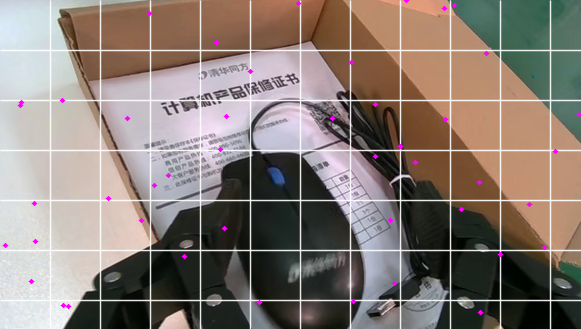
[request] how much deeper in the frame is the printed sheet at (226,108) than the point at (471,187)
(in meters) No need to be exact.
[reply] About 0.03 metres.
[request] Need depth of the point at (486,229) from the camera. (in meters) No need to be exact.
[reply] About 0.12 metres.
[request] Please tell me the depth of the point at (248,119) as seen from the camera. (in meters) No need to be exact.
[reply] About 0.25 metres.
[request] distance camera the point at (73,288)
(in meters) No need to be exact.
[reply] About 0.18 metres.
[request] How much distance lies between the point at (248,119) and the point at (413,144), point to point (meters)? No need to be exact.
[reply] About 0.11 metres.
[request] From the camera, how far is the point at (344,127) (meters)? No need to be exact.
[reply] About 0.25 metres.
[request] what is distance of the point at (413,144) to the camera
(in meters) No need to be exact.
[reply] About 0.25 metres.
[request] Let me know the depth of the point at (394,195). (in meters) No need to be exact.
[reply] About 0.24 metres.
